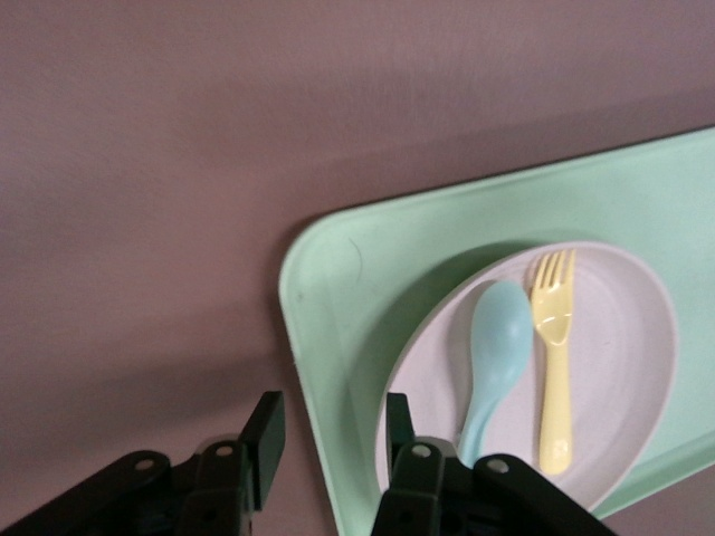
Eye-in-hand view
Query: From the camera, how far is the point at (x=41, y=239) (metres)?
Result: Estimated at 0.164 m.
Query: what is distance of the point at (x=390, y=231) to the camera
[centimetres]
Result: Somewhere near 20.7 cm.
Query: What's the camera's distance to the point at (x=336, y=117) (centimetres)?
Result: The point at (x=336, y=117) sits about 18.7 cm away.
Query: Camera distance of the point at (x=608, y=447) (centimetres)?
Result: Maybe 28.2 cm.
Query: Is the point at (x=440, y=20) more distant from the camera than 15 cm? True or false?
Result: true
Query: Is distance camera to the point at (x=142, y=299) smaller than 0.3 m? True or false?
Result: true
